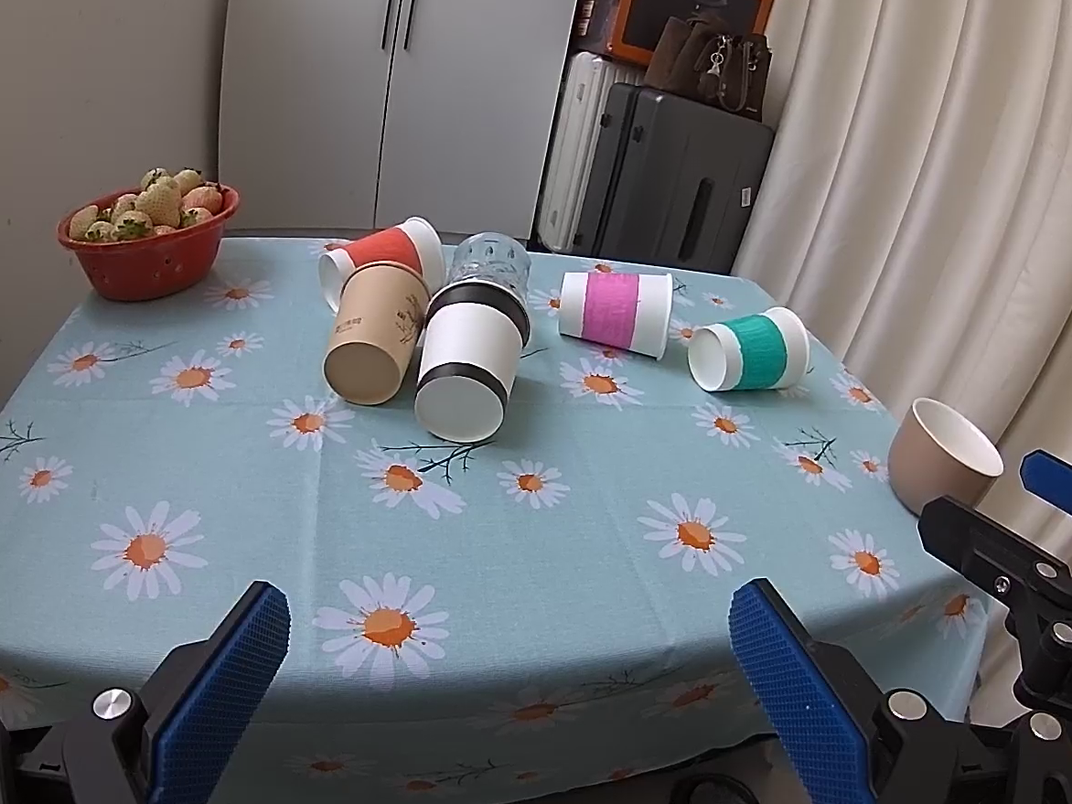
### width of the brown paper cup at pixel (380, 316) more than 35 mm?
Yep.

### To bring the brown paper cup at pixel (380, 316) to the green-sleeved cup at pixel (751, 350), should the robot move it toward the left or the right side of the image?
Right.

